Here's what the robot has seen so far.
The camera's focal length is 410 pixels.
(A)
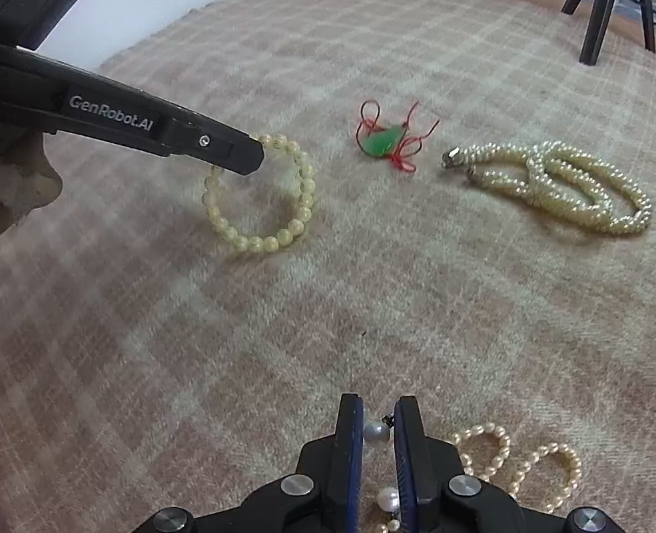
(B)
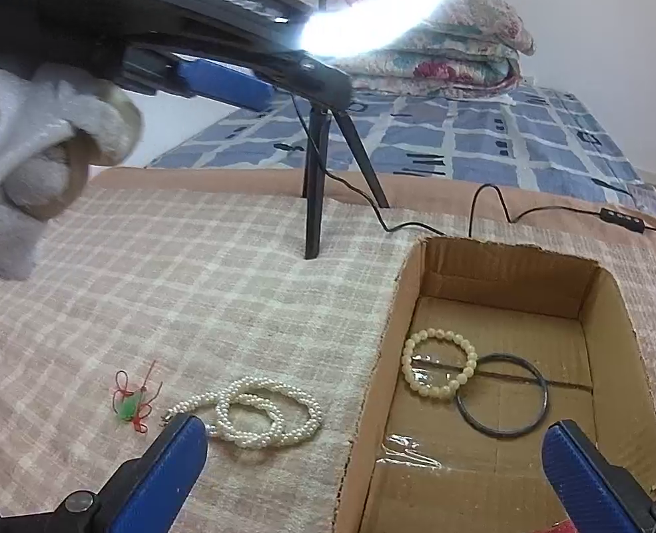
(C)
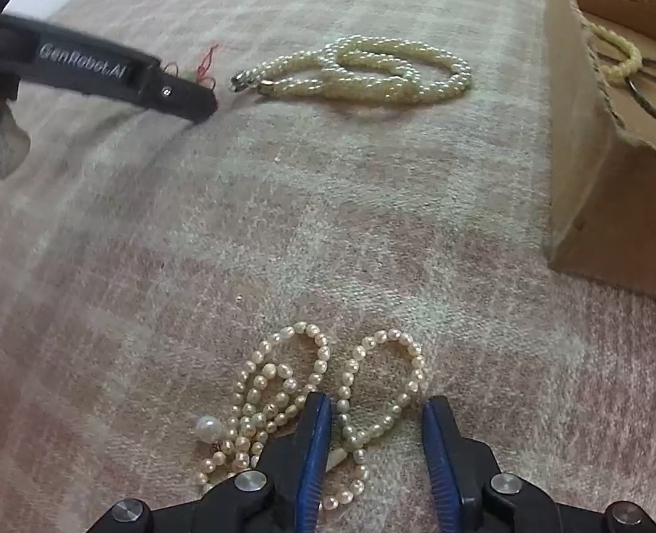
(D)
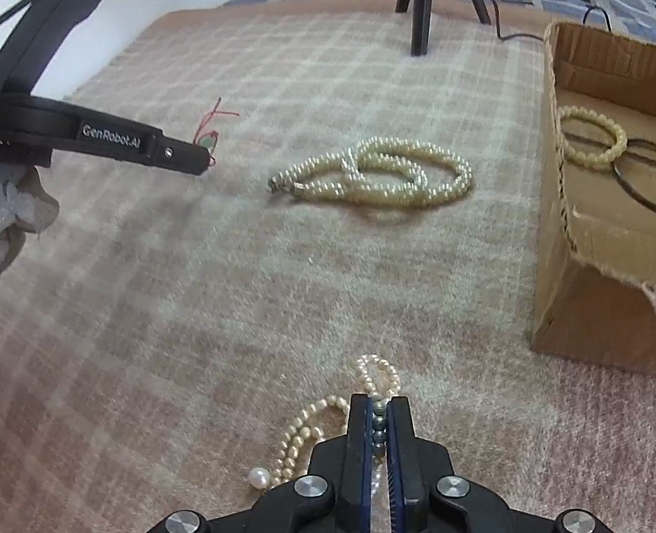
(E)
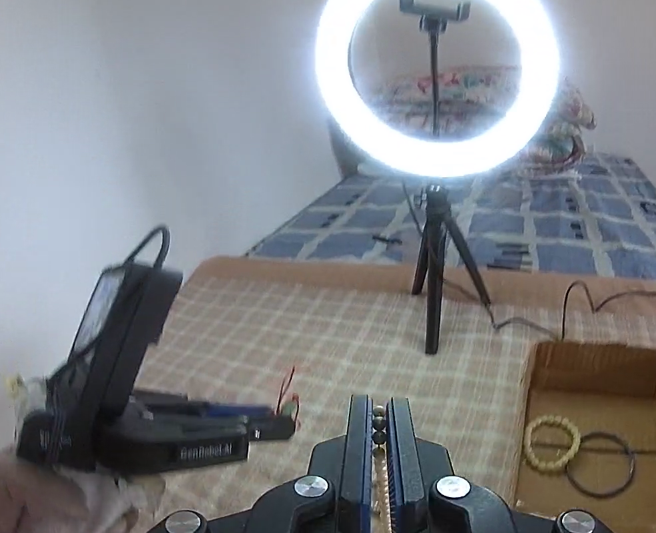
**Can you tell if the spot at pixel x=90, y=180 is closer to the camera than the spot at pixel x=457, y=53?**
yes

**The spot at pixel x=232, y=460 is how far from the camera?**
7.5 inches

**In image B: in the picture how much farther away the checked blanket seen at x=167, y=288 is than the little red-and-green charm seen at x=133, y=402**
4.6 inches

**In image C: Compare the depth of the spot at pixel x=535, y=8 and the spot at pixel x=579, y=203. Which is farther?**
the spot at pixel x=535, y=8

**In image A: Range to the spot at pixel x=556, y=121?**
9.0 inches

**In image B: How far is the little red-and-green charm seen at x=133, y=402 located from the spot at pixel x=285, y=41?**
11.5 inches

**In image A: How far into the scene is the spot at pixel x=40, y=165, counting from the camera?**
5.4 inches

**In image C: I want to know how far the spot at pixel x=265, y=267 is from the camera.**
5.7 inches

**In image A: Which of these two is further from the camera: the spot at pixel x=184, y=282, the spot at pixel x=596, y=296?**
the spot at pixel x=184, y=282

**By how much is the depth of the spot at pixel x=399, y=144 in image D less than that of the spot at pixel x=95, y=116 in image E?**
12.1 inches

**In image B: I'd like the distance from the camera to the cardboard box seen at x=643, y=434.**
6.9 inches

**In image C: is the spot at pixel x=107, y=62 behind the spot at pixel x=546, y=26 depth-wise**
no

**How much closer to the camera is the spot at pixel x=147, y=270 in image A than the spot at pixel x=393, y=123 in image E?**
9.8 inches

